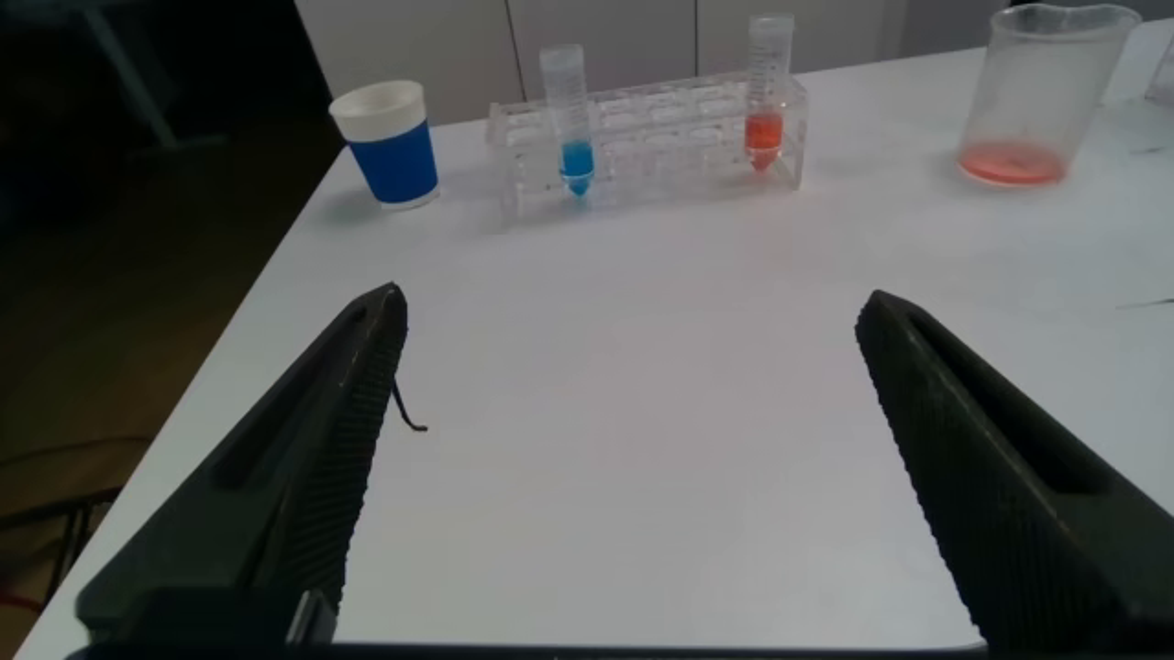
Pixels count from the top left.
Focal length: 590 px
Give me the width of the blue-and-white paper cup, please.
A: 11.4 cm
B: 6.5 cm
B
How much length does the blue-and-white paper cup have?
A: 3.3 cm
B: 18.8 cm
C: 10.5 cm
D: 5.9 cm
C
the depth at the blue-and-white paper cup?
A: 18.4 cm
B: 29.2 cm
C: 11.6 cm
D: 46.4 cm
D
